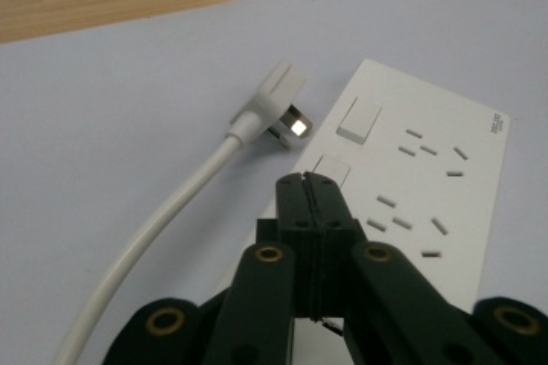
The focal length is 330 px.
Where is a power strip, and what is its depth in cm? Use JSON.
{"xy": [407, 145], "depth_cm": 15.7}
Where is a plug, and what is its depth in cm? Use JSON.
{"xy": [268, 110], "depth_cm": 15.5}
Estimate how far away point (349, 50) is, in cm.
23.2
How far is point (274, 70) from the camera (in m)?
0.162
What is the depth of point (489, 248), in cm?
15.9
